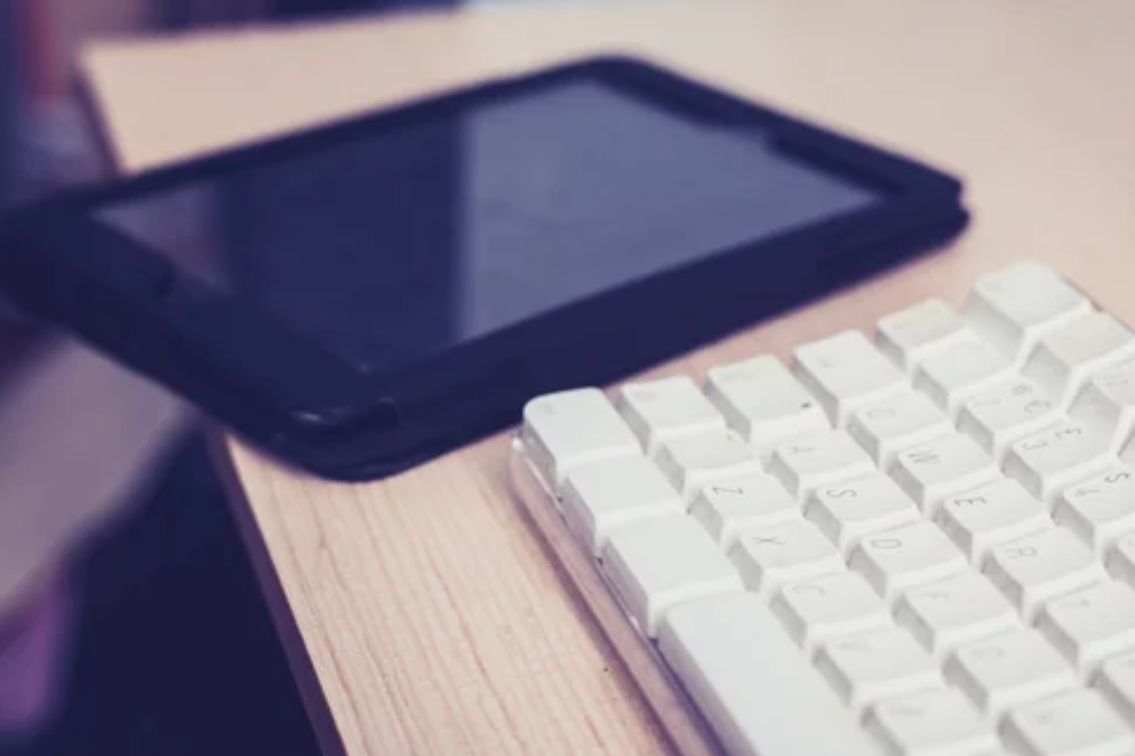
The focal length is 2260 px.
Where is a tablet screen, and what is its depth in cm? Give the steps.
Position in the image: (479, 215)
Edge pixels: (104, 222), (867, 187)
Size in the image = sqrt((867 - 104)^2 + (222 - 187)^2) = 764 px
Actual size: about 15.3 cm
Distance = focal length * actual size / size in the image = 2260 * 15.3 / 764 = 45.3 cm
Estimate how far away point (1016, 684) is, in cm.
32.9
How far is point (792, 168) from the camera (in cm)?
46.7
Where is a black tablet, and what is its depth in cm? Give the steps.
Position in the image: (465, 257)
Edge pixels: (20, 300), (959, 187)
Size in the image = sqrt((959 - 20)^2 + (300 - 187)^2) = 946 px
Actual size: about 18.3 cm
Distance = focal length * actual size / size in the image = 2260 * 18.3 / 946 = 43.7 cm
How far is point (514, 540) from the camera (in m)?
0.379
